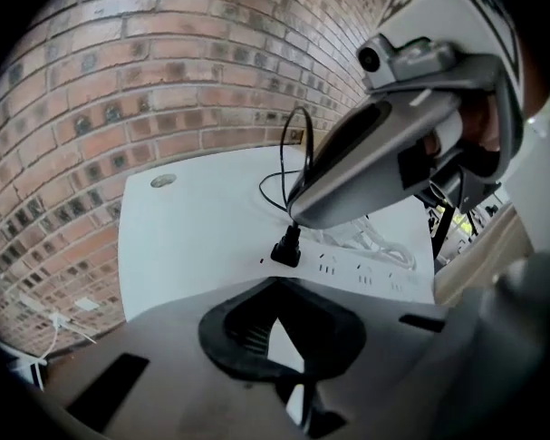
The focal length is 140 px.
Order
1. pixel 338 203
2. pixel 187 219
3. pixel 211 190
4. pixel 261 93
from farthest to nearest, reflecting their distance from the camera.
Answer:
pixel 261 93
pixel 211 190
pixel 187 219
pixel 338 203

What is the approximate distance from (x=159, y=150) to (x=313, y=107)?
63.2 centimetres

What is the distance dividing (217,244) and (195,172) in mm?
210

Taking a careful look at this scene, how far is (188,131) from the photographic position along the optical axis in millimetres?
280

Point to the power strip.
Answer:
(370, 273)

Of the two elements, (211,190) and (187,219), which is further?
(211,190)

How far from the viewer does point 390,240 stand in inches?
8.34

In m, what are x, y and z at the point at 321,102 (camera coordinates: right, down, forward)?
(0.222, -0.560, 0.504)

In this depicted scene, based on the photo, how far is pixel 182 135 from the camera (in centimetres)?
27.8

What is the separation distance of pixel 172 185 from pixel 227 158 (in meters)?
0.178

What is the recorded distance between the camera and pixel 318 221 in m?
0.074

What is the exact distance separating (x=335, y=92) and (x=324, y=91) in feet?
0.366

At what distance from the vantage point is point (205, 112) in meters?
0.277

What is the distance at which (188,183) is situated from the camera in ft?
0.803

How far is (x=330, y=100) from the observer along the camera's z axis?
53.0 cm

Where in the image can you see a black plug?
(285,249)

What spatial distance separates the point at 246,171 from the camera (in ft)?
1.027

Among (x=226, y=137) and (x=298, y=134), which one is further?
(x=298, y=134)

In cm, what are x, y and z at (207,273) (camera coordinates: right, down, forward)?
(-7.3, 5.9, 13.5)
